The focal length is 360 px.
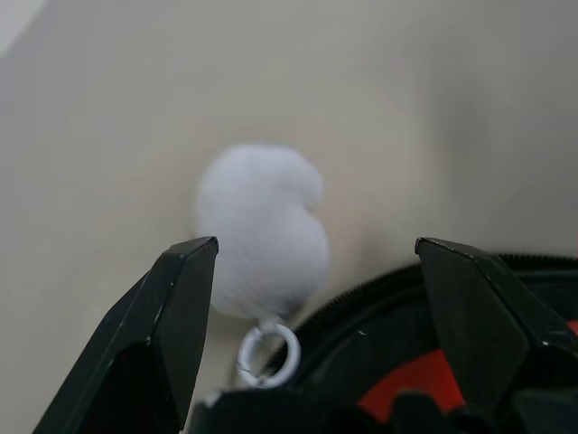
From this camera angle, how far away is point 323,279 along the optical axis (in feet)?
0.458

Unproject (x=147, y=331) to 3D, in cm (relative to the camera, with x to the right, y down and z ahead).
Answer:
(-2.4, 1.9, 6.1)

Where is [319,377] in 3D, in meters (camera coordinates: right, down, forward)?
(0.011, 0.055, 0.125)

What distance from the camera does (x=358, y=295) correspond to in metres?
0.135

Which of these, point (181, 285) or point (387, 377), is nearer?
point (181, 285)

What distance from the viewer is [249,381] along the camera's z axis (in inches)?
5.07

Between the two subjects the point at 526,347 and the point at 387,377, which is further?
the point at 387,377

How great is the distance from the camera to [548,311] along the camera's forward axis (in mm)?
64

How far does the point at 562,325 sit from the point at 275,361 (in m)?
0.093

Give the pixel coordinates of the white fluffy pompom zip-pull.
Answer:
(263, 231)

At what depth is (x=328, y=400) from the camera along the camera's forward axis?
0.121 meters

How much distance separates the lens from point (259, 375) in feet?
0.426

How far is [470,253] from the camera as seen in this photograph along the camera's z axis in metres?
0.079

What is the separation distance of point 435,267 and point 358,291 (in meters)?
0.045

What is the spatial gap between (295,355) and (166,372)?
0.232ft

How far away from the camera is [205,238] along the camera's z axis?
105 millimetres
